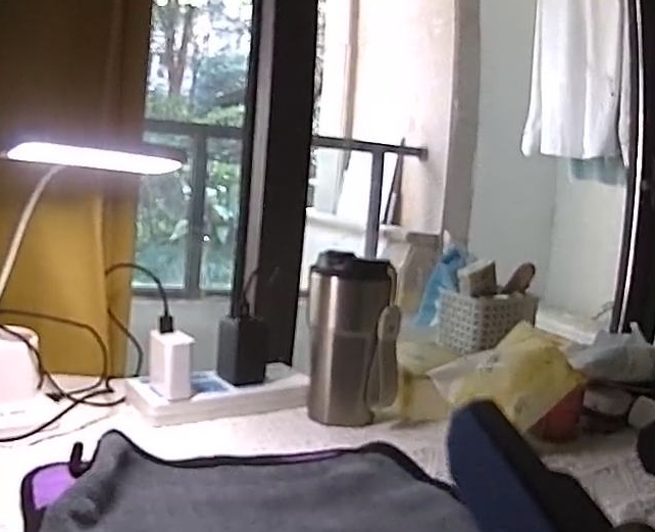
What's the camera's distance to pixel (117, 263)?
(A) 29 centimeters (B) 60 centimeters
B

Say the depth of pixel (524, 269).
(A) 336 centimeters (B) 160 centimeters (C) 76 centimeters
C

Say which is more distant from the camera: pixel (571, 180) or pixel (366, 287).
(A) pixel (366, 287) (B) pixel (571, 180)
B

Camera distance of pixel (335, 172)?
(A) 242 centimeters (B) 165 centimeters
A

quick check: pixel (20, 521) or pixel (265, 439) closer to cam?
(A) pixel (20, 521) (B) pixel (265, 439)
A

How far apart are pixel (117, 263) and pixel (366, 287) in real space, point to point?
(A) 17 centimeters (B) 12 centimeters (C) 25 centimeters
C

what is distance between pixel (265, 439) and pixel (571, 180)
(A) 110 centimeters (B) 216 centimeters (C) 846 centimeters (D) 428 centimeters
B

